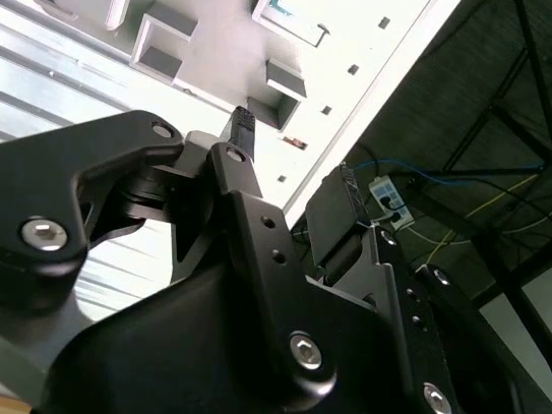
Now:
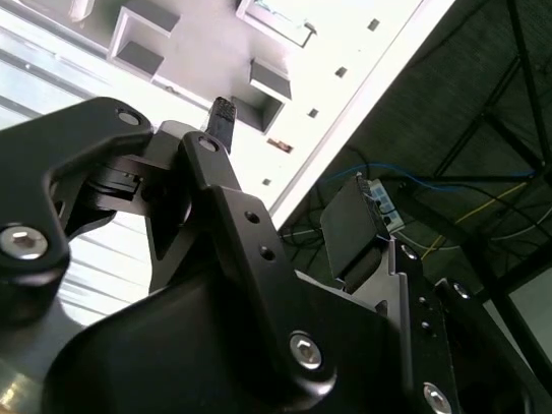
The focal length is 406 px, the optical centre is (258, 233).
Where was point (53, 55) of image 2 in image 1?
[76, 62]
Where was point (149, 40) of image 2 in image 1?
[169, 44]
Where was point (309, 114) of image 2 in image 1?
[323, 111]
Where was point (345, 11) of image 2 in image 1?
[356, 11]
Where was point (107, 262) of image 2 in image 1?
[127, 261]
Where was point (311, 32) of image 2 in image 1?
[324, 32]
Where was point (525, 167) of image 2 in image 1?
[535, 159]
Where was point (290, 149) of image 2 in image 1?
[304, 146]
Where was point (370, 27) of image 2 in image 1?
[381, 26]
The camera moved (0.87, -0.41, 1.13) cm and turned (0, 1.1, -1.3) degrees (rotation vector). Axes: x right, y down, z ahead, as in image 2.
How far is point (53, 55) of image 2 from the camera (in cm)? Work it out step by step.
Same point in image 1: (76, 62)
Lens distortion: small
With the camera's turn undone = (76, 62) rotated by (0, -1.1, 1.3) degrees = (71, 56)
Disparity in x = 71 - 53 = 18 px
Pixels from centre = 71 - 258 = -187 px
Depth = (focal length * move right - pixels from centre * move ahead) / disparity = (406 * 0.87 - (-187) * 1.13) / 18 = (353.22 - (-211.31)) / 18 = 564.53 / 18 = 31.4 cm
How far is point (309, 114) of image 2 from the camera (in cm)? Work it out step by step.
Same point in image 1: (323, 111)
Lens distortion: small
With the camera's turn undone = (323, 111) rotated by (0, -1.1, 1.3) degrees = (318, 113)
Disparity in x = 318 - 309 = 9 px, too small to triangulate
Estimated depth ~ 34.5 cm
